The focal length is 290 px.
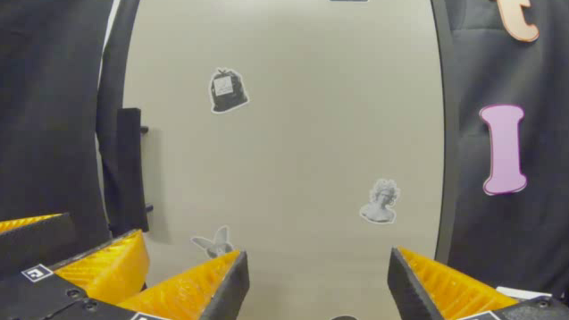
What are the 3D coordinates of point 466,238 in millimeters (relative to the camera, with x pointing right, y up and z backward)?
(421, -206, -567)

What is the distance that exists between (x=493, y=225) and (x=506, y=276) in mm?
193

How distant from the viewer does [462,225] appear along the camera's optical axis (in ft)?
1.85

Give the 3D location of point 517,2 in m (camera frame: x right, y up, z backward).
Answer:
(0.446, 0.357, -0.357)

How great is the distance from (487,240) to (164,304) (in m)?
0.71

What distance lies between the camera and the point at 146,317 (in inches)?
2.85

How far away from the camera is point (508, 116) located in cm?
47.2

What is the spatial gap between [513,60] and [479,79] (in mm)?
92

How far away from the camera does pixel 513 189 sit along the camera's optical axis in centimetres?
50.5

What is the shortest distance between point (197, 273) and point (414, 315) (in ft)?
0.32

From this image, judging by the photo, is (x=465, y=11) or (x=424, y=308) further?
(x=465, y=11)

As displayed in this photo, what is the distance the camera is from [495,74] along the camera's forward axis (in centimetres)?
46.0

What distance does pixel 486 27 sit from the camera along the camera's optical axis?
42.8 cm

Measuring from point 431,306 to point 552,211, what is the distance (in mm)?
721

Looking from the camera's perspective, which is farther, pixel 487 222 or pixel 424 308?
pixel 487 222

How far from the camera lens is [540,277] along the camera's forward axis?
49.3 cm

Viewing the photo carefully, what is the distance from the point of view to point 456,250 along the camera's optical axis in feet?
1.89

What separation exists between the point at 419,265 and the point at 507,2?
607mm

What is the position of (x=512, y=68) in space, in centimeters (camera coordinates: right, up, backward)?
(44.8, 21.2, -43.1)

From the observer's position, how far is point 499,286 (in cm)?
55.1
